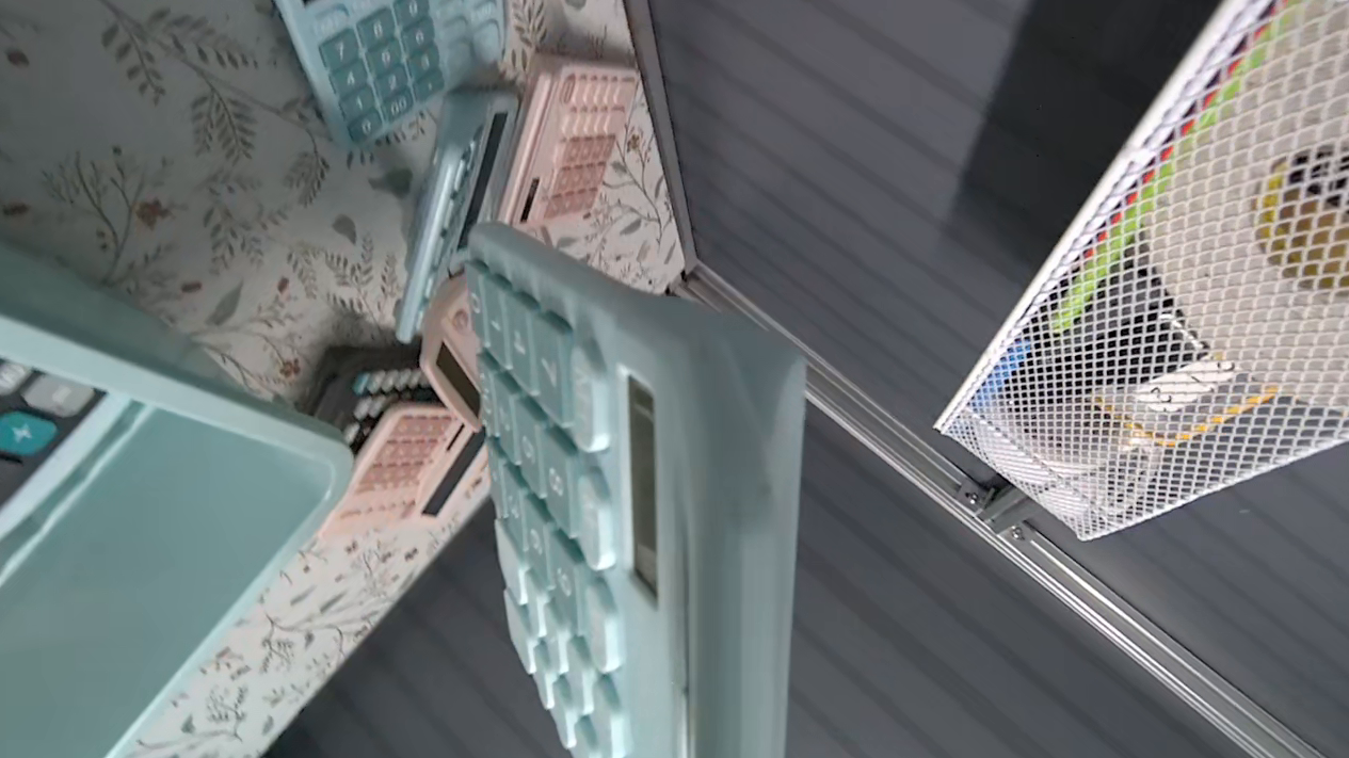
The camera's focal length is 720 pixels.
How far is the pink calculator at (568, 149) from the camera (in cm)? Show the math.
Real size ≈ 10.9 cm
Opposite edges: (551, 219), (590, 63)
Size in pixels = √((590 - 551)² + (219 - 63)²) = 161 px
Distance from the camera = focal length · real size / size in pixels = 720 · 10.9 / 161 = 48.7 cm
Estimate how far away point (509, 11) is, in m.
0.438
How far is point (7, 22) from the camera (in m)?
0.268
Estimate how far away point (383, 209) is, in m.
0.452
